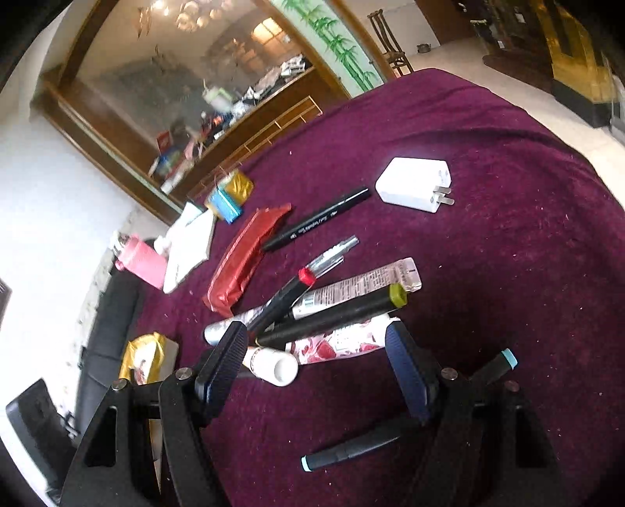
In this picture, how far from the camera is point x=443, y=362? [metres] It's roughly 0.124 m from the lens.
Give me the range from the camera to point x=279, y=223. [metres] About 0.316 m from the camera.
Which has the lower depth value, point x=212, y=183 or point x=140, y=396? Point x=140, y=396, I think.
Point x=411, y=398 — depth? [metres] Depth: 0.075 m.
please estimate depth for point x=409, y=298
[metres] It's roughly 0.162 m from the lens.
depth from camera for point x=158, y=194
[metres] 1.489 m.
Please determine how far apart point x=409, y=298 and point x=140, y=396 are. [metres] 0.168 m
